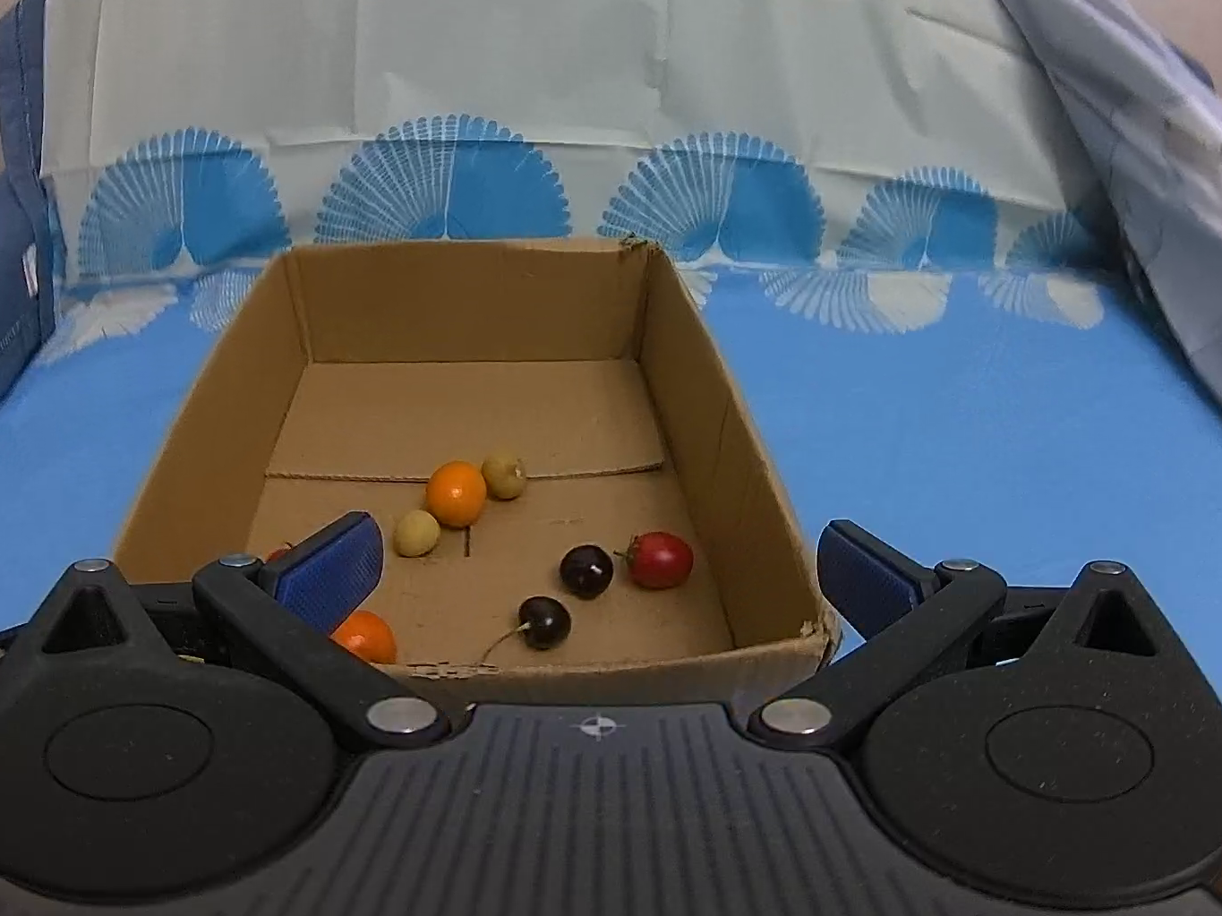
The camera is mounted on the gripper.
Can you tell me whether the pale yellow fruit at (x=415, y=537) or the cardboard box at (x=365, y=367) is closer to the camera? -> The pale yellow fruit.
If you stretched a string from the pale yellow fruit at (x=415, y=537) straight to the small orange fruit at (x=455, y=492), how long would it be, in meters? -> Best guess: 0.04 m.
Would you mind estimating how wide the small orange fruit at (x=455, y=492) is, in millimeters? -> About 35 mm across.
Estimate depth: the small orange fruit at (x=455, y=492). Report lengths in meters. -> Maybe 0.38 m.
